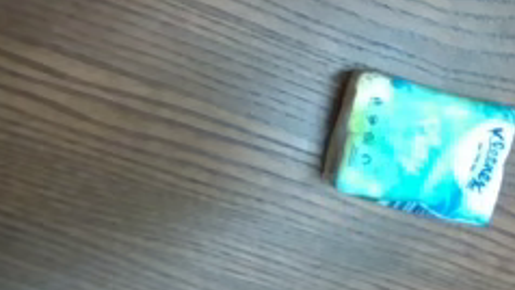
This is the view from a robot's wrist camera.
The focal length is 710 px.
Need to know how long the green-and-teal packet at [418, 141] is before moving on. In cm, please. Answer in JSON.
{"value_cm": 7.6}
